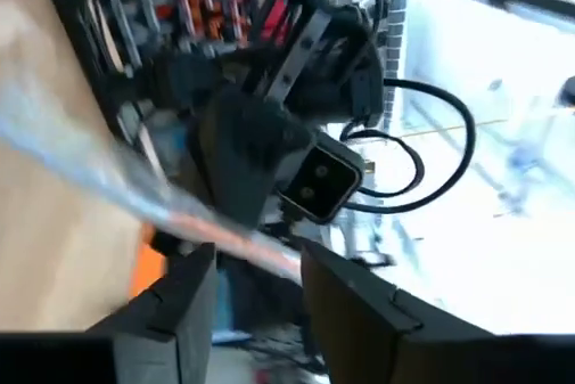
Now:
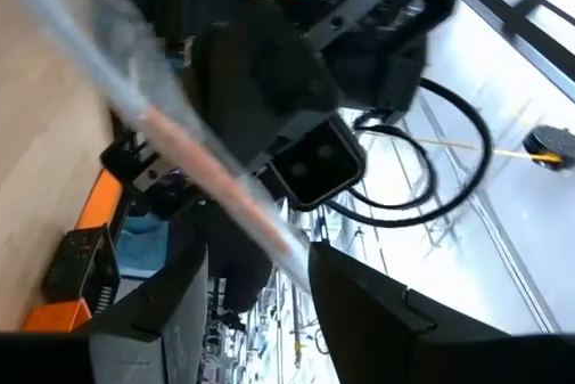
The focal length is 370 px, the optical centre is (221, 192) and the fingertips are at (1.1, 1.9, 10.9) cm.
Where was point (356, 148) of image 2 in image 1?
[347, 158]
